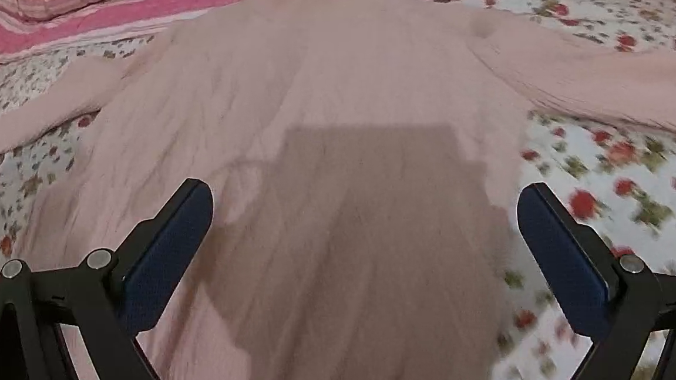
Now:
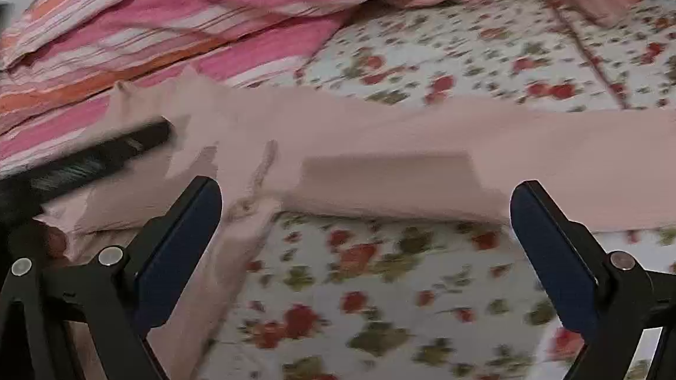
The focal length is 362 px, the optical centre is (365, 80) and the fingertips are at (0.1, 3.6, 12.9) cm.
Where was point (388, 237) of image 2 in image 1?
[637, 140]
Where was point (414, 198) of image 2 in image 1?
[643, 115]
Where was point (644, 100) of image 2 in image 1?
out of view
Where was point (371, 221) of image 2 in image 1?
[616, 127]
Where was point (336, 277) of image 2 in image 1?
[607, 167]
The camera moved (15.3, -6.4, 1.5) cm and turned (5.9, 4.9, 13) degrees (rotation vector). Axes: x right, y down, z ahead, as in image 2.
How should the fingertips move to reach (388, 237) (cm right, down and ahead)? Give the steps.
Same point in image 1: (637, 140)
Lens distortion: too large to triangulate
Depth by eye ≈ 17.8 cm
Right of the camera ≈ 1.2 cm
Down from the camera ≈ 8.3 cm
From the fingertips = (right, down, depth) - fingertips = (1.2, 8.3, 17.8) - (0.1, 3.6, 12.9) = (1.1, 4.7, 4.9) cm
Between the fingers? no
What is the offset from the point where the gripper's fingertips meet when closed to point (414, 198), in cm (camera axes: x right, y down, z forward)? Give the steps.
Same point in image 1: (643, 115)
Lens distortion: too large to triangulate
Depth by eye ≈ 19.9 cm
Right of the camera ≈ 2.8 cm
Down from the camera ≈ 6.8 cm
From the fingertips = (right, down, depth) - fingertips = (2.8, 6.8, 19.9) - (0.1, 3.6, 12.9) = (2.7, 3.2, 7.0) cm
Between the fingers? no
